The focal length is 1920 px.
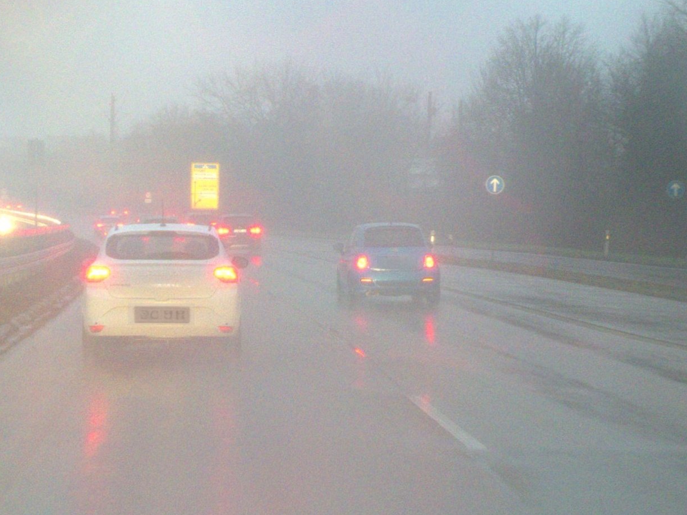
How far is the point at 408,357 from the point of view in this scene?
32967 millimetres

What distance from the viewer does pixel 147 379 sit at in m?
19.3

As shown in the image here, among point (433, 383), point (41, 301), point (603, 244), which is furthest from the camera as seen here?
point (603, 244)

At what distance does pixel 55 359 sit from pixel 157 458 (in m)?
1.43

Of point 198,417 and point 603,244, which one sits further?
point 603,244

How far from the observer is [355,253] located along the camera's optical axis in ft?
108

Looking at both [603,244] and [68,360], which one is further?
[603,244]

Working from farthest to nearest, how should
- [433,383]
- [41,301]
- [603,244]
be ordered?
1. [603,244]
2. [433,383]
3. [41,301]

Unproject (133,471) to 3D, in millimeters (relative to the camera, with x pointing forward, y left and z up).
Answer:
(19326, 2114, -2146)

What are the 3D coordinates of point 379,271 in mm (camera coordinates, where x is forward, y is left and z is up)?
(32964, -620, -239)

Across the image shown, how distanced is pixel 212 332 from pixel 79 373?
140 centimetres

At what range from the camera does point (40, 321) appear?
63.4 feet

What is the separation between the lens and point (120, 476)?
63.4ft

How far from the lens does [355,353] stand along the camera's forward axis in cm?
3297

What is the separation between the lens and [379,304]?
3299 centimetres

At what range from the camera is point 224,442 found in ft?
63.7

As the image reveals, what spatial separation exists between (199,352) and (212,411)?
23.8 inches

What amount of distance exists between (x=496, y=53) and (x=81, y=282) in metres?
44.9

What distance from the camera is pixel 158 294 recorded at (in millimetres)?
19409

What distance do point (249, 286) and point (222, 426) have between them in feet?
4.72

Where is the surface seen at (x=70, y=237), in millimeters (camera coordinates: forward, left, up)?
(19466, 2775, 204)

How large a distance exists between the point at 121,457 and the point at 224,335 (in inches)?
63.0
